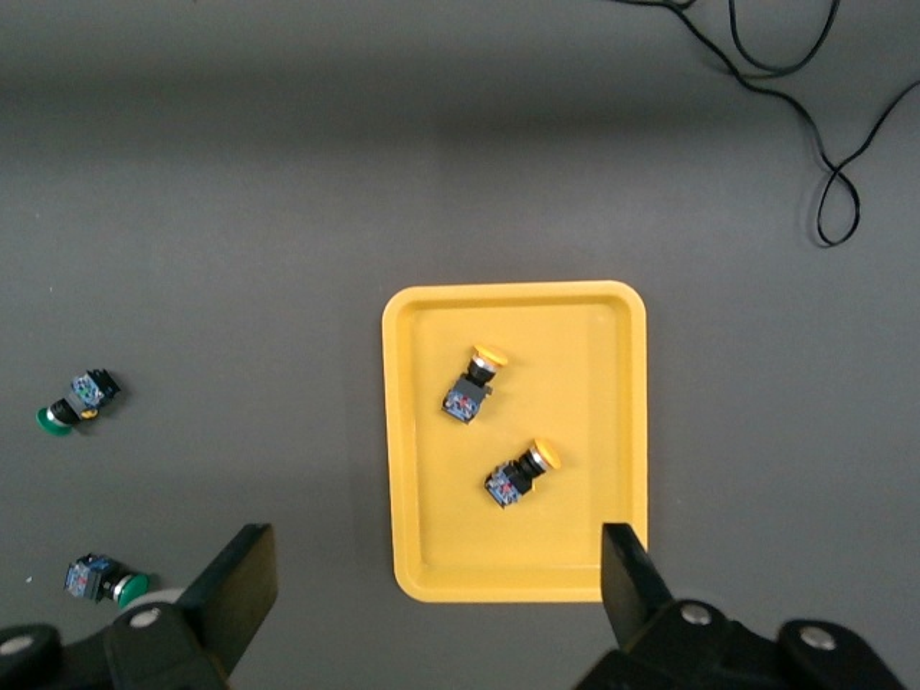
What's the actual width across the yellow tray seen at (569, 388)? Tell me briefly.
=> Somewhere near 26.3 centimetres.
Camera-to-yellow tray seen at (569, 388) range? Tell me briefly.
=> 58.9 centimetres from the camera.
